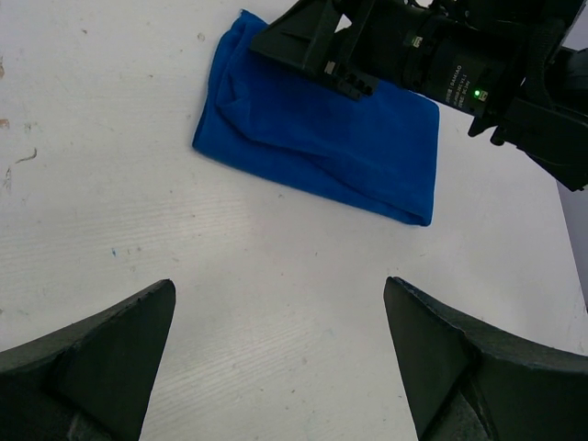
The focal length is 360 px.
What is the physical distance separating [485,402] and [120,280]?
0.273m

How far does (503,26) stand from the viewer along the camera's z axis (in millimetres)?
215

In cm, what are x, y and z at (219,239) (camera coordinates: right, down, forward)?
(-7.3, 1.4, 32.3)

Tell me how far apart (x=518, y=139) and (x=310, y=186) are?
19.5 centimetres

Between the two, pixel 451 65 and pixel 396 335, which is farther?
pixel 451 65

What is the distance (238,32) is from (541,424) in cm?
37.4

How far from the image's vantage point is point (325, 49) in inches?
10.92

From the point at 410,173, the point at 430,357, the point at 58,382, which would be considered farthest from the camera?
the point at 410,173

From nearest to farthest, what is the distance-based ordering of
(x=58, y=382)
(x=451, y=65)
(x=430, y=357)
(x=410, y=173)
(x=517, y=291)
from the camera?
(x=58, y=382) → (x=430, y=357) → (x=451, y=65) → (x=410, y=173) → (x=517, y=291)

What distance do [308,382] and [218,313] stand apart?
11.6 cm

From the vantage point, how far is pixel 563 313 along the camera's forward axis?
0.612 metres

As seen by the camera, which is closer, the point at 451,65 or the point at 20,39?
the point at 451,65

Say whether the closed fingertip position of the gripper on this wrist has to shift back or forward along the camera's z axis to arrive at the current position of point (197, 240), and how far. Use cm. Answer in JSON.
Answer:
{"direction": "forward", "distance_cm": 16.5}

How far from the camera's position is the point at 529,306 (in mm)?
562

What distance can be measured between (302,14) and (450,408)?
0.983 ft

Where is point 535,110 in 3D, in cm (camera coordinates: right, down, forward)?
(14.3, -6.8, 21.5)

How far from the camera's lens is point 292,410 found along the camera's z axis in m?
0.336

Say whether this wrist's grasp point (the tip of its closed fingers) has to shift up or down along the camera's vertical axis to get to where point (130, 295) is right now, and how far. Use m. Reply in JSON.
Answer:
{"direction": "down", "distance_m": 0.032}

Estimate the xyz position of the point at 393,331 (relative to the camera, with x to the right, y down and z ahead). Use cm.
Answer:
(3.6, 4.1, 13.7)

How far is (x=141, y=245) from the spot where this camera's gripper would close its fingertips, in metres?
0.186

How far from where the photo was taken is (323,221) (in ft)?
1.255

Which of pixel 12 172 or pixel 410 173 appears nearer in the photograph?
pixel 12 172

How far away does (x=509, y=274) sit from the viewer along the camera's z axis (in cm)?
54.6

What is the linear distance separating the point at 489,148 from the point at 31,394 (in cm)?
62.6

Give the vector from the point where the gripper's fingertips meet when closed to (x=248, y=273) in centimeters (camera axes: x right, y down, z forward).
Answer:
(-4.0, 2.2, 18.4)

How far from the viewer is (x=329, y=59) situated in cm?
28.3

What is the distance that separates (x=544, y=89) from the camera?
0.213 meters
